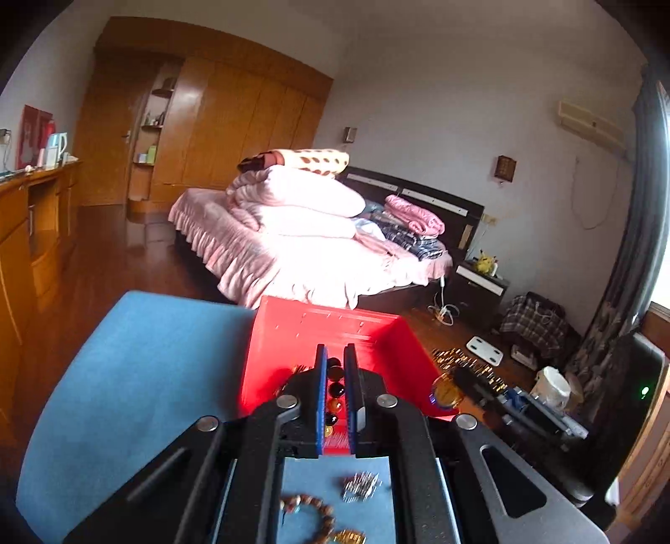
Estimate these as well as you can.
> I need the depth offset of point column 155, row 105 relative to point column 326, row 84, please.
Approx. -1.16 m.
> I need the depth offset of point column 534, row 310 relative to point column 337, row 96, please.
Approx. -1.55 m.
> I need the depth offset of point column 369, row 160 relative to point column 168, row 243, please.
Approx. 0.98 m.
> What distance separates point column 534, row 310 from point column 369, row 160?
Approx. 2.54 m.
